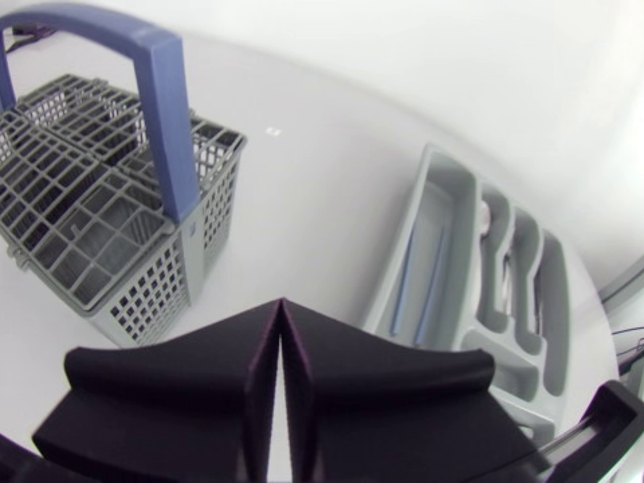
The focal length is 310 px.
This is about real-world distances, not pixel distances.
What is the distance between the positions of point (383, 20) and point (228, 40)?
0.350m

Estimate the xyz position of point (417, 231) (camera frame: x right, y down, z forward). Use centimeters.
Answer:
(11.7, -1.1, 36.0)

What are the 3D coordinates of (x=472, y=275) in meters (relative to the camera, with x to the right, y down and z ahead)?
(0.150, 0.035, 0.276)

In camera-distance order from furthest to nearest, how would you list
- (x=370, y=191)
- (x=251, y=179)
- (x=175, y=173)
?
1. (x=370, y=191)
2. (x=251, y=179)
3. (x=175, y=173)

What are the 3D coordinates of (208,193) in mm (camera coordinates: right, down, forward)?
(-61, -26, 156)

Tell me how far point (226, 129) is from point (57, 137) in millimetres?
122

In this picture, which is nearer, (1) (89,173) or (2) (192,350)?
(2) (192,350)

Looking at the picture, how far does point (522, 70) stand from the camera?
42.9 cm

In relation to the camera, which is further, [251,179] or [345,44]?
[345,44]

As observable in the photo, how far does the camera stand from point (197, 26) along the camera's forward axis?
54.7 cm

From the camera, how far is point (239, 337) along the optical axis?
0.209ft

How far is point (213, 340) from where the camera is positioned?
60 millimetres

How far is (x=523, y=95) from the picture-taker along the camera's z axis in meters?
0.465

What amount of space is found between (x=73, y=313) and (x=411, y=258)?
0.338 m

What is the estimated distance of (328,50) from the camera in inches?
21.14

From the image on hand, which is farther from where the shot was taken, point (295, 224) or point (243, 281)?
point (295, 224)

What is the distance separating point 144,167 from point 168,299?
0.262ft

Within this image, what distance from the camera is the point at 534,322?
327 mm

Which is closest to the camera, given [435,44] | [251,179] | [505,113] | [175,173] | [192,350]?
[192,350]

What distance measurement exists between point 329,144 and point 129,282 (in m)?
0.353

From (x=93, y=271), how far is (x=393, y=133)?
0.489 metres

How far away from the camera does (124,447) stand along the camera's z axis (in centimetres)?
2.6

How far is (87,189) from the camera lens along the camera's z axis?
12.6cm
